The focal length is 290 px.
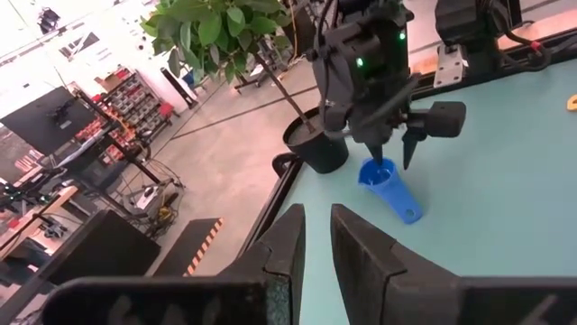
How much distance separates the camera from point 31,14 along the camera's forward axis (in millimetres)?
4465

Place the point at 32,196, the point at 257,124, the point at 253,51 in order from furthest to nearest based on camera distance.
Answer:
the point at 257,124
the point at 32,196
the point at 253,51

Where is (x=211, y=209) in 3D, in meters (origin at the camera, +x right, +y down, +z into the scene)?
(-0.770, 0.432, 2.826)

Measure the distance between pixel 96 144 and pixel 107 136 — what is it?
147 mm

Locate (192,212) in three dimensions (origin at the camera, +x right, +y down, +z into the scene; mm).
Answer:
(-1018, 489, 3014)

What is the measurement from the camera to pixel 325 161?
584 mm

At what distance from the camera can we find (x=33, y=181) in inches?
109.27

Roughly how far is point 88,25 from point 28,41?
935mm

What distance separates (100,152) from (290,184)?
3.257 m

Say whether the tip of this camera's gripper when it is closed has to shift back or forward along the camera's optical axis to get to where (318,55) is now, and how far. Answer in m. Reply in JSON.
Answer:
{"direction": "forward", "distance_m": 0.212}

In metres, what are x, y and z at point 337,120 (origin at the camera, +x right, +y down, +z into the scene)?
(0.056, -0.053, 0.350)

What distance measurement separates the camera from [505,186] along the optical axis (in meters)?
0.368

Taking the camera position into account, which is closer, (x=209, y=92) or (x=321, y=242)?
(x=321, y=242)

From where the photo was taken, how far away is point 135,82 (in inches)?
217.39

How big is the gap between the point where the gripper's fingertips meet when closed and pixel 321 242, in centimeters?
37.5

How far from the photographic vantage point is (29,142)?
2.525m

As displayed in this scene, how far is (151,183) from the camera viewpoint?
3.843 meters

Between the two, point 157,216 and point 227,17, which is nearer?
point 227,17

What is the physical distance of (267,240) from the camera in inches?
2.95

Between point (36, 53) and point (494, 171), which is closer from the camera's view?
point (494, 171)

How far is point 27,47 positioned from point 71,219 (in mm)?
3388

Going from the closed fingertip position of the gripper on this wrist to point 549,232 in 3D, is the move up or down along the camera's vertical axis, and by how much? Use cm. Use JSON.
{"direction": "down", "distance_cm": 5.2}

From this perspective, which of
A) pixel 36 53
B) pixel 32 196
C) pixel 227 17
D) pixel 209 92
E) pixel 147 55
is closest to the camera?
pixel 227 17

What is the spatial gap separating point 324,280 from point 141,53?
638.9 centimetres

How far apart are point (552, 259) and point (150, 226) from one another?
134.01 inches

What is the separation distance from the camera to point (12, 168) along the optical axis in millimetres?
2934

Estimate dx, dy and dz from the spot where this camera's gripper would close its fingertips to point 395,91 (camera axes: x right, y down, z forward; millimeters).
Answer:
(110, -104, 226)
